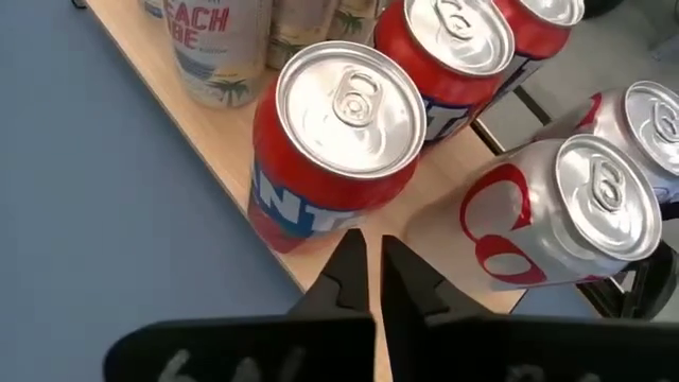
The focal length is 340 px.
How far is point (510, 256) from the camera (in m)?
0.150
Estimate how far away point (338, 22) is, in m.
0.256
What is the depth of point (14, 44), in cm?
25.5
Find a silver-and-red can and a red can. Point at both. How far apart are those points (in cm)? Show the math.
Silver-and-red can: pixel (550, 222), depth ≈ 13.1 cm
Red can: pixel (337, 134), depth ≈ 11.5 cm
Gap in the image plane ≈ 8.7 cm
Depth gap = 13.1 - 11.5 = 1.6 cm
Straight-line distance = √(gap in the image plane² + depth gap²) = √(8.7² + 1.6²) = 8.8 cm
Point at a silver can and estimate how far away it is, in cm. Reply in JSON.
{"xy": [218, 28], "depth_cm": 16.7}
